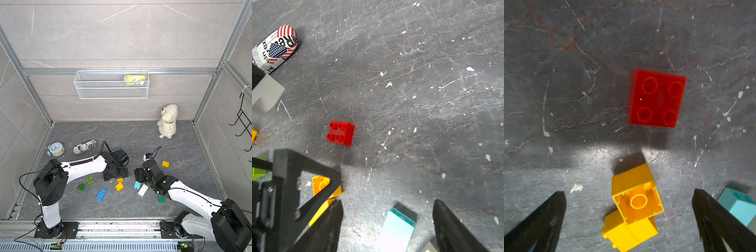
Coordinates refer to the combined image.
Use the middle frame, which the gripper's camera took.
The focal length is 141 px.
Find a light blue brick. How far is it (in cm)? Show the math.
Pixel: (396, 231)
Endpoints: (381, 228), (410, 239)
Span in pixels = √((410 - 381)² + (239 - 228)²) = 31 px
Actual span ≈ 3.3 cm
Depth = focal length · actual span / span in pixels = 141 · 3.3 / 31 = 15.0 cm
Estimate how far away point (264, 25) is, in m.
0.428
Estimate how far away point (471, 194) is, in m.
0.152
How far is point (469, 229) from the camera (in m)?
0.145
